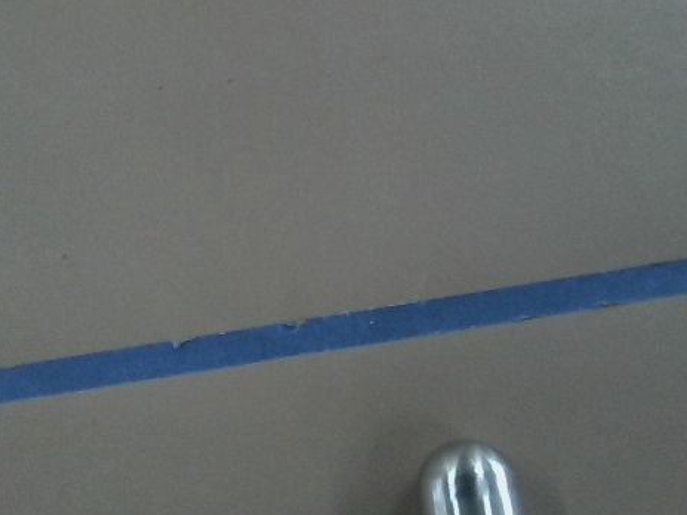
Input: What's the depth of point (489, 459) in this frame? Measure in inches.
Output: 7.0 in, roughly.
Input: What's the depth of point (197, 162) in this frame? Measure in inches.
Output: 8.1 in, roughly.
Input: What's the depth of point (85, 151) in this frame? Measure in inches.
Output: 8.2 in, roughly.
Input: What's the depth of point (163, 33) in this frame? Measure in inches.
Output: 8.6 in, roughly.
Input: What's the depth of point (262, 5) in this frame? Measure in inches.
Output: 8.6 in, roughly.
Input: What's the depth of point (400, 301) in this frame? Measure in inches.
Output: 7.6 in, roughly.
